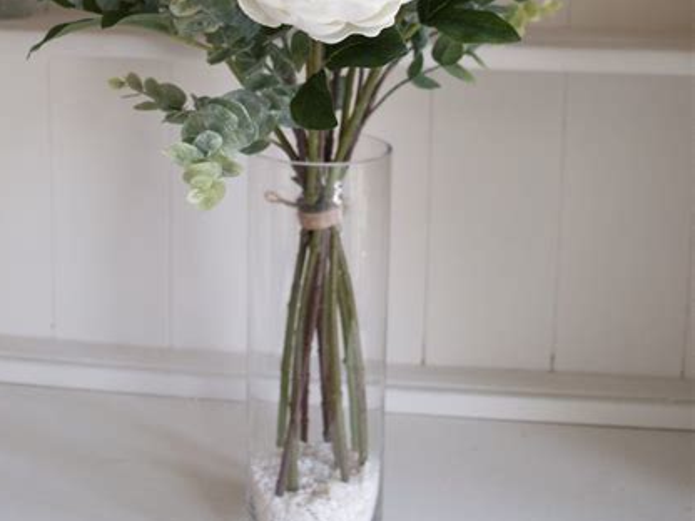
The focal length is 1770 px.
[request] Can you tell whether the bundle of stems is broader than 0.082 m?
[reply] No
